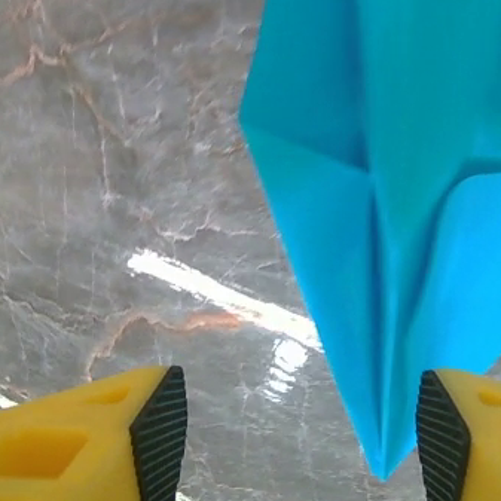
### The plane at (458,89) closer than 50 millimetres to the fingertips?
No

